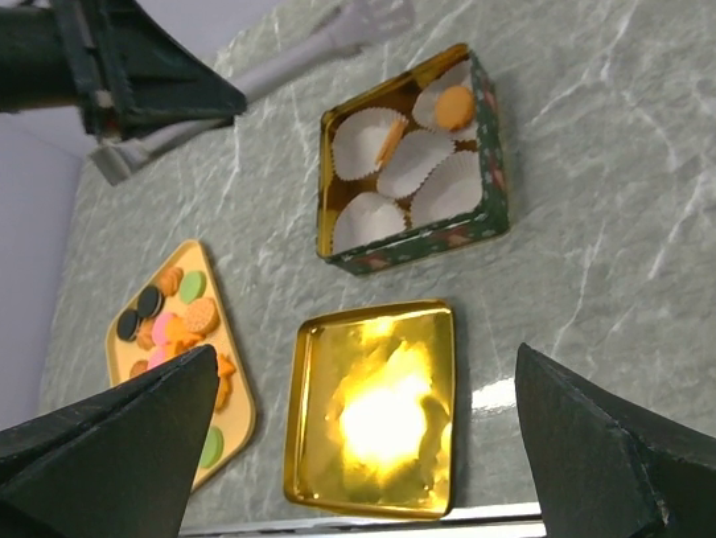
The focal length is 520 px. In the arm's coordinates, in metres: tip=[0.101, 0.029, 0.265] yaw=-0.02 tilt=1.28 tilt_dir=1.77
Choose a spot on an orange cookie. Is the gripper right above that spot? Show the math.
Orange cookie: at (455, 106)
Where the gripper would land: (601, 427)
Offset right in the image: about -0.089 m
Offset up in the image: about 0.291 m
Image right, in the arm's axes = (cos(yaw), sin(yaw)) = (cos(-0.02), sin(-0.02)) = (1.000, -0.020)
Image up, in the arm's axes = (-sin(yaw), cos(yaw)) = (0.020, 1.000)
Move = offset right * image right + offset up * image up = -0.089 * (1.000, -0.020) + 0.291 * (0.020, 1.000) = (-0.083, 0.293) m
Target = tip + move = (0.101, 0.029) + (-0.083, 0.293) = (0.018, 0.322) m
Length of the move = sqrt((-0.083)^2 + 0.293^2) = 0.305 m
Lined up (within 0.02 m)? 0.305 >= 0.02, so no
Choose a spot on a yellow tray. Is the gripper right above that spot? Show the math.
Yellow tray: at (373, 390)
Where the gripper would land: (601, 427)
Offset right in the image: about -0.190 m
Offset up in the image: about 0.040 m
Image right, in the arm's axes = (cos(yaw), sin(yaw)) = (cos(-0.02), sin(-0.02)) = (1.000, -0.020)
Image up, in the arm's axes = (-sin(yaw), cos(yaw)) = (0.020, 1.000)
Move = offset right * image right + offset up * image up = -0.190 * (1.000, -0.020) + 0.040 * (0.020, 1.000) = (-0.189, 0.044) m
Target = tip + move = (0.101, 0.029) + (-0.189, 0.044) = (-0.088, 0.073) m
Length of the move = sqrt((-0.189)^2 + 0.044^2) = 0.194 m
Lined up (within 0.02 m)? 0.194 >= 0.02, so no
